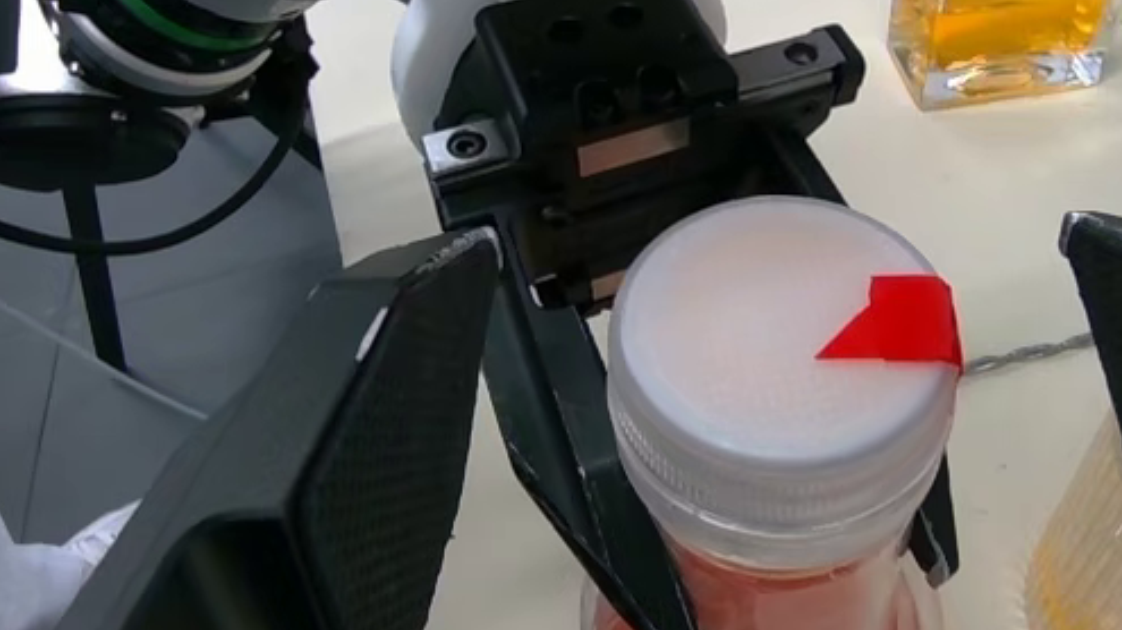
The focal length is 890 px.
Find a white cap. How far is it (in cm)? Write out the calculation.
Position in the image: (783, 361)
Edge pixels: (783, 198), (783, 567)
Apparent size = 567 − 198 = 369 px
Actual size ≈ 4.4 cm
Depth = focal length × actual size / apparent size = 890 × 4.4 / 369 = 10.6 cm
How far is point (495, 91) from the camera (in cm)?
14.6
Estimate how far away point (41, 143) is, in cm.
25.4
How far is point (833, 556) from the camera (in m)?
0.099
